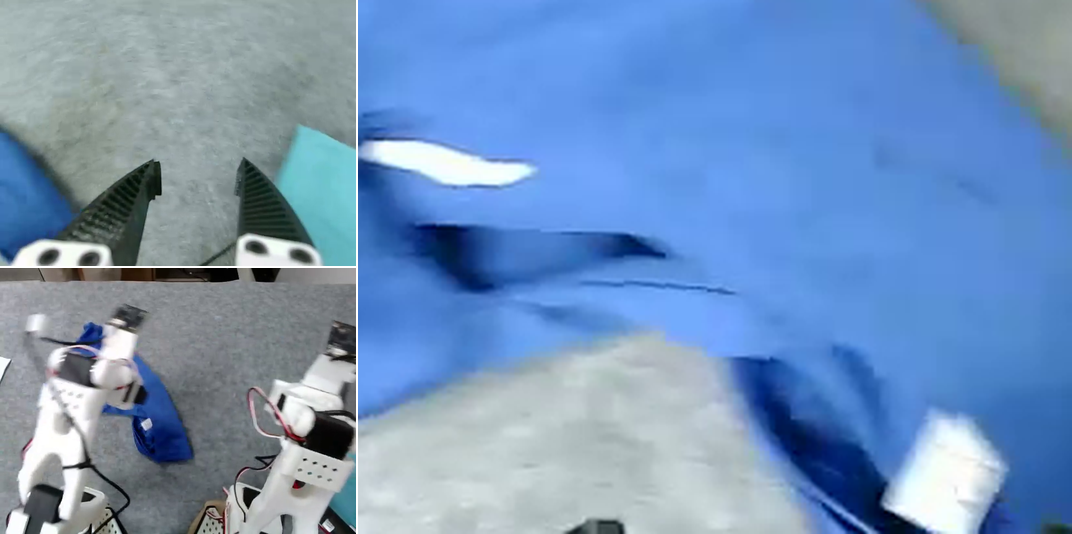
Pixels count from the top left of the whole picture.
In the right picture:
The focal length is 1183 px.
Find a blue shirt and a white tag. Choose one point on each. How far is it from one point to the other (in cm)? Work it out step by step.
Blue shirt: pixel (659, 94), depth ≈ 26.4 cm
White tag: pixel (943, 469), depth ≈ 26.4 cm
Offset in the image plane ≈ 10.5 cm
Depth offset = 26.4 - 26.4 = 0.0 cm
Total distance = sqrt(offset in the image plane^2 + depth offset^2) = sqrt(10.5^2 + 0.0^2) = 10.5 cm
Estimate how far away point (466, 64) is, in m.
0.269
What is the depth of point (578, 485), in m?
0.279
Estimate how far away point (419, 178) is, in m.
0.270
